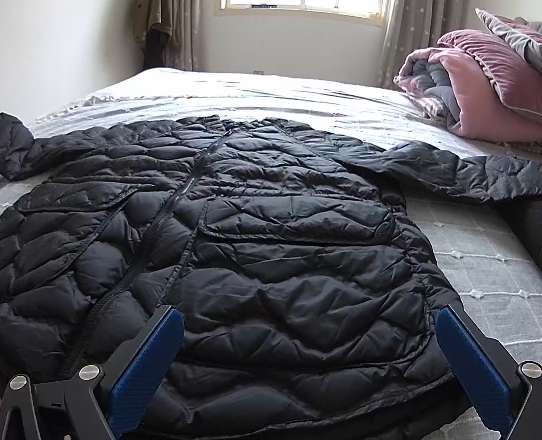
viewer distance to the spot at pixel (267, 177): 42.6 cm.
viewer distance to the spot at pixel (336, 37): 212.2 cm.
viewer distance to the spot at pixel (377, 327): 20.6 cm.
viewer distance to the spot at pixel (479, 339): 7.3 cm.
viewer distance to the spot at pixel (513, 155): 70.0 cm.
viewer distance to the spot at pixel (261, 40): 221.8 cm.
